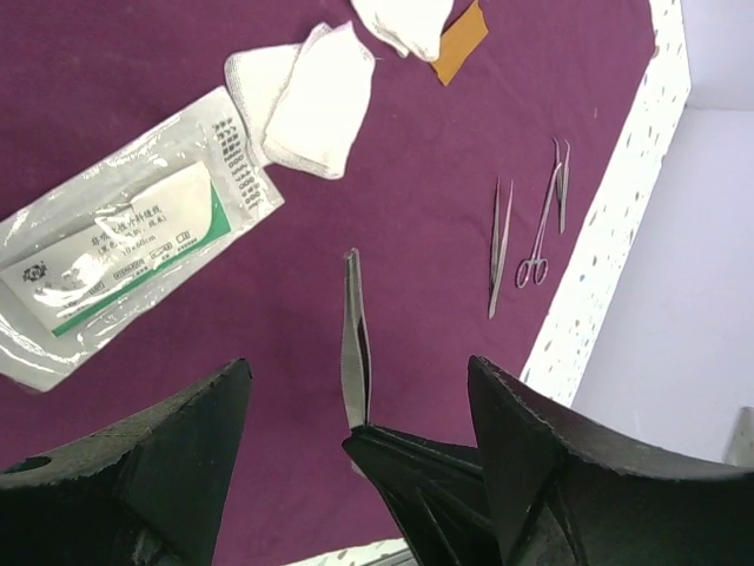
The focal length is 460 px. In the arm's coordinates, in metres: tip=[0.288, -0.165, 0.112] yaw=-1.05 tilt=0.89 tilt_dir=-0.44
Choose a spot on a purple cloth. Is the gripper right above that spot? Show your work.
Purple cloth: at (96, 70)
Going straight down, the gripper lands at: (212, 283)
Gap right in the image: about -0.031 m
Gap up in the image: about 0.088 m
Image right, in the arm's axes = (cos(yaw), sin(yaw)) = (cos(-1.05), sin(-1.05)) = (0.498, -0.867)
Image up, in the arm's axes = (-sin(yaw), cos(yaw)) = (0.867, 0.498)
Move = gap right * image right + gap up * image up = -0.031 * (0.498, -0.867) + 0.088 * (0.867, 0.498) = (0.061, 0.071) m
Goal = tip + move = (0.288, -0.165) + (0.061, 0.071) = (0.349, -0.094) m
Distance to move = sqrt(0.061^2 + 0.071^2) = 0.094 m
Lined up (within 0.02 m)? 0.094 >= 0.02, so no
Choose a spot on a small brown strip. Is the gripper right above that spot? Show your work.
Small brown strip: at (467, 32)
Going straight down, the gripper lands at: (212, 283)
Gap right in the image: about 0.186 m
Gap up in the image: about 0.120 m
Image right, in the arm's axes = (cos(yaw), sin(yaw)) = (cos(-1.05), sin(-1.05)) = (0.498, -0.867)
Image up, in the arm's axes = (-sin(yaw), cos(yaw)) = (0.867, 0.498)
Move = gap right * image right + gap up * image up = 0.186 * (0.498, -0.867) + 0.120 * (0.867, 0.498) = (0.197, -0.102) m
Goal = tip + move = (0.288, -0.165) + (0.197, -0.102) = (0.485, -0.267) m
Distance to move = sqrt(0.197^2 + (-0.102)^2) = 0.222 m
Lined up (within 0.02 m)? 0.222 >= 0.02, so no
